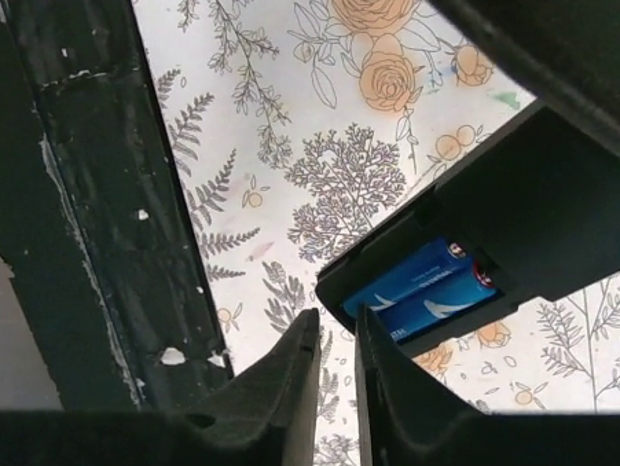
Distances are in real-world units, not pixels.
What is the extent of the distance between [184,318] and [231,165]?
100 mm

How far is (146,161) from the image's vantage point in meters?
0.292

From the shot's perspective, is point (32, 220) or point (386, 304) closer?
point (386, 304)

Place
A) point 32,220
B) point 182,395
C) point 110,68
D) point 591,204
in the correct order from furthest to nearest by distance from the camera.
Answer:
point 182,395 → point 32,220 → point 110,68 → point 591,204

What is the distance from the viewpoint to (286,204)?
285mm

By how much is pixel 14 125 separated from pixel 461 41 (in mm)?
234

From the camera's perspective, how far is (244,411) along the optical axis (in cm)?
7.9

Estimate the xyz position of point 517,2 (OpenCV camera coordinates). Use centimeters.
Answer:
(2.5, -2.8, 6.4)

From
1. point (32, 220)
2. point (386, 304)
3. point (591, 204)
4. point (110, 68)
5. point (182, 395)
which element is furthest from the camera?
point (182, 395)

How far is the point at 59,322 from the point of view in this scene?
1.103 ft

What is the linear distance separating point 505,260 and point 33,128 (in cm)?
27.1

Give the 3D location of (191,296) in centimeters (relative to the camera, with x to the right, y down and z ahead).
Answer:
(-6.8, 3.7, 31.7)

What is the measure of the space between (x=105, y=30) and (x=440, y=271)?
0.228 meters

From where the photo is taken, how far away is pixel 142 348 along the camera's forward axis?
335mm

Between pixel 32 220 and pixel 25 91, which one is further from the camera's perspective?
pixel 32 220

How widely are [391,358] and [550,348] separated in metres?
0.219

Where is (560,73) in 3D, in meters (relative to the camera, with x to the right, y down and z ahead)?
(0.032, -0.020, 0.067)

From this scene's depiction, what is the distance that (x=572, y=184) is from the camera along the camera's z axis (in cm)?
9.4

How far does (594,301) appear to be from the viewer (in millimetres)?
272

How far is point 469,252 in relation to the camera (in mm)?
113

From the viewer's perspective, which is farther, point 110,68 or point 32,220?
point 32,220

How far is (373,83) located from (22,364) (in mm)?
283

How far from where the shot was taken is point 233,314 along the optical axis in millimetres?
312
